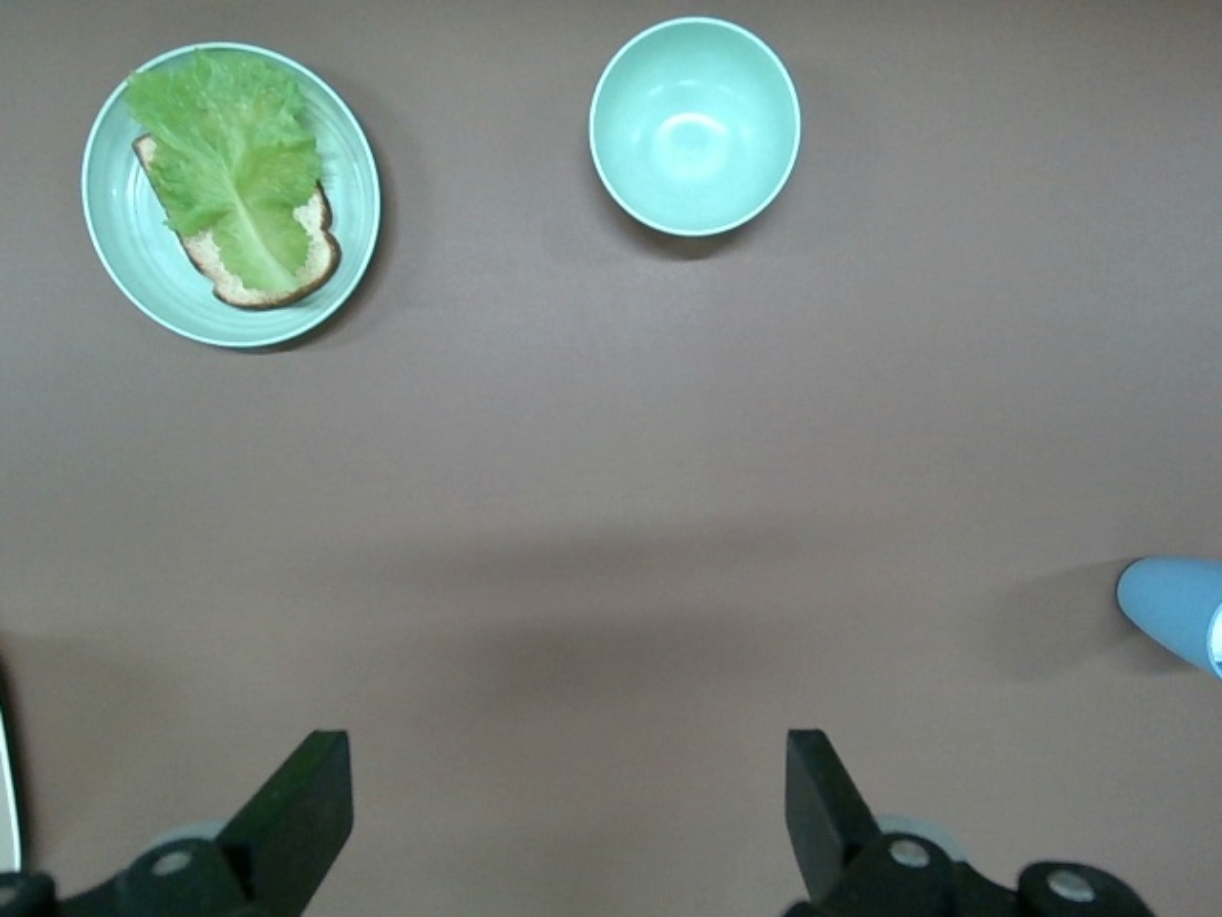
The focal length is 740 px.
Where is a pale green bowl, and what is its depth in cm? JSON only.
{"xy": [694, 109], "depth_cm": 51.0}
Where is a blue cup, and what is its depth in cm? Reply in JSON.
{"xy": [1169, 597], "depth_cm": 50.7}
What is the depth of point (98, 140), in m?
0.503
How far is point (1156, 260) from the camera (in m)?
0.538
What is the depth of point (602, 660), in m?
0.566
